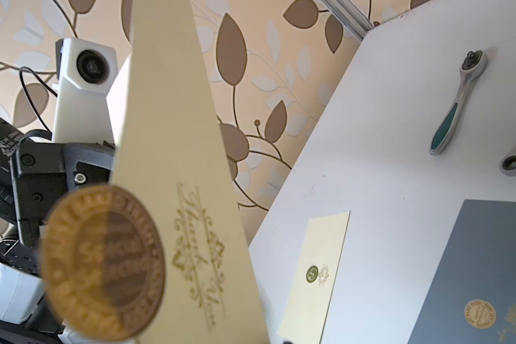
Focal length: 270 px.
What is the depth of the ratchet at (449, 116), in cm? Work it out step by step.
Actual span ≈ 14.9 cm
Endpoints: (432, 154), (480, 50)
Apparent span = √((480 − 432)² + (154 − 50)²) = 115 px
Distance from the camera = focal length × actual span / apparent span = 270 × 14.9 / 115 = 35.0 cm
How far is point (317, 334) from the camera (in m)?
0.417
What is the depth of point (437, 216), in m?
0.334
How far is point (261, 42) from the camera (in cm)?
70.9
